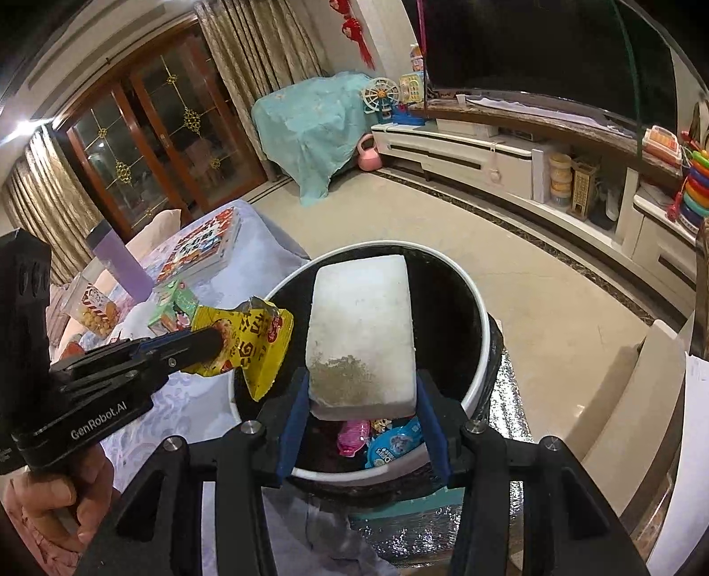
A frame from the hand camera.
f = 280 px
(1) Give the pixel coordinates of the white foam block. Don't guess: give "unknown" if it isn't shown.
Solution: [360, 327]
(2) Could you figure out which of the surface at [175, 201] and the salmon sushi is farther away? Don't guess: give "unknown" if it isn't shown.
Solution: unknown
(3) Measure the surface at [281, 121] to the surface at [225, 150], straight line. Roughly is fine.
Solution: ~1.0 m
